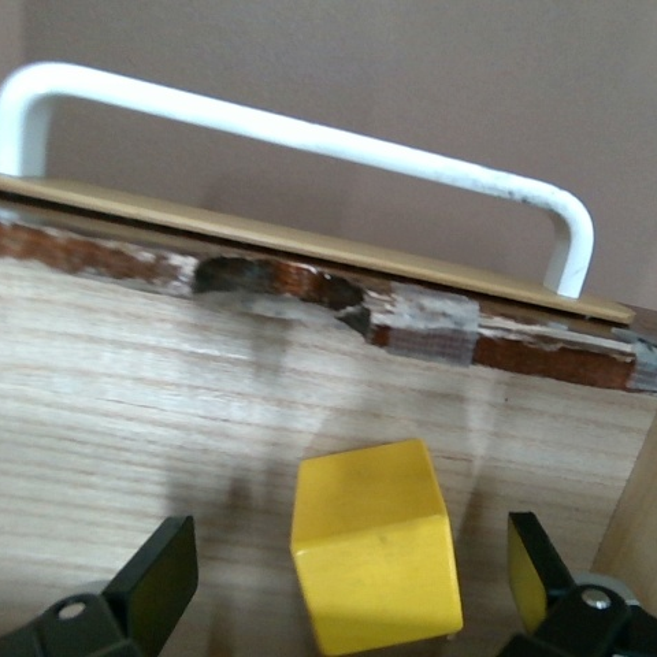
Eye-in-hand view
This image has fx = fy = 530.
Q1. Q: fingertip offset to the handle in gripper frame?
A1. Left by 0.4 inches / up by 4.5 inches / back by 0.5 inches.

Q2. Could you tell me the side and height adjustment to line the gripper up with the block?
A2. Right by 0.3 inches / down by 0.4 inches.

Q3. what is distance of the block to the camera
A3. 6.3 inches.

